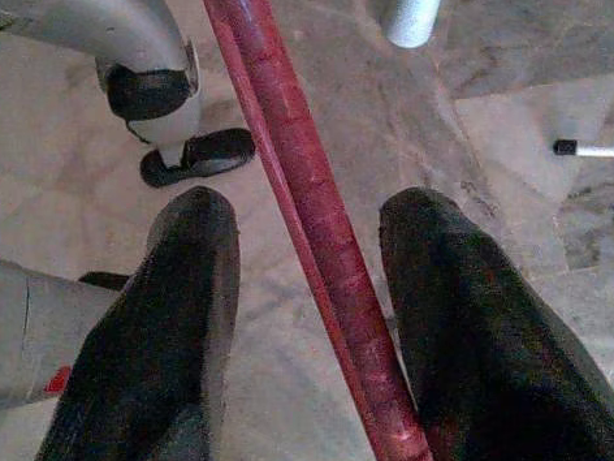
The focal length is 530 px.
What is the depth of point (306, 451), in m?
0.743
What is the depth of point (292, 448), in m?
0.746
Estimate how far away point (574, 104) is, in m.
0.864
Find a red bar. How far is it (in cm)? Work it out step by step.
Position in the image: (264, 78)
Edge pixels: (273, 190), (331, 170)
Size in the image = sqrt((331 - 273)**2 + (190 - 170)**2) = 61 px
True size ~ 1.2 cm
Distance = focal length * true size / size in the image = 530 * 1.2 / 61 = 10.4 cm
